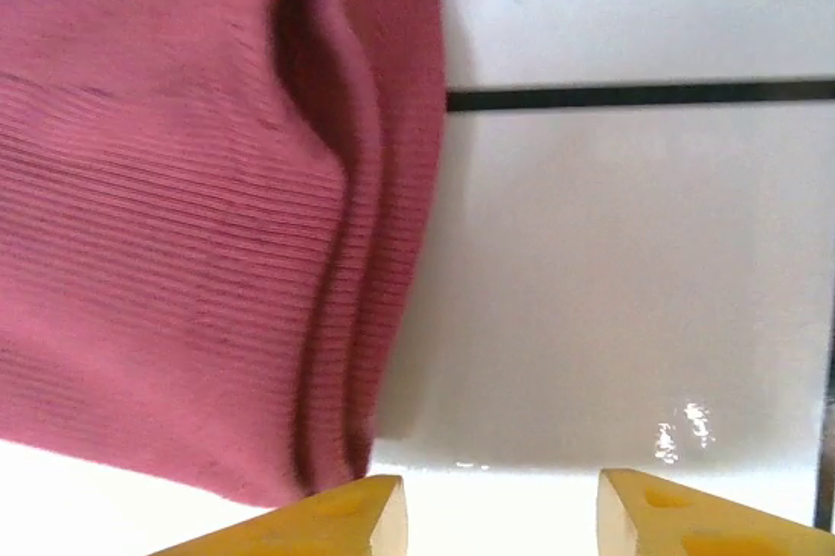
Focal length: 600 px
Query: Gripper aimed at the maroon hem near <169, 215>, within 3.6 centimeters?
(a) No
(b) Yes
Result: a
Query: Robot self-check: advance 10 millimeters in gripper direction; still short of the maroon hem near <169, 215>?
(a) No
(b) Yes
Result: b
